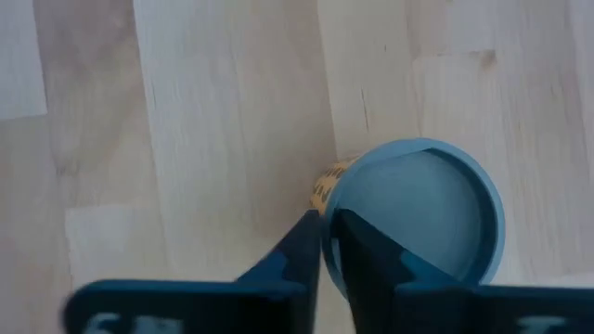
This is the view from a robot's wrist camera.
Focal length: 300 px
Q1. distance from pixel (303, 19) to pixel (379, 134)?
Options: 3 inches | 2 inches | 4 inches
A1. 3 inches

Q2. How far does the camera sit from pixel (133, 192)?
Options: 6 inches | 9 inches
A2. 6 inches

Q3. how far is it pixel (133, 192) to pixel (46, 32)
Options: 7 inches | 14 inches | 2 inches | 3 inches
A3. 3 inches

Q4. Straight-line distance, pixel (366, 162) to pixel (548, 16)?
Options: 6 inches | 1 inch | 3 inches | 12 inches
A4. 6 inches

Q5. Which is the more distant of pixel (366, 162) and pixel (46, 32)?
Options: pixel (46, 32) | pixel (366, 162)
A5. pixel (46, 32)

Q6. Estimate depth: pixel (379, 134).
Options: 3 inches | 6 inches
A6. 6 inches

Q7. What's the depth to pixel (303, 19)?
Options: 6 inches | 3 inches
A7. 6 inches

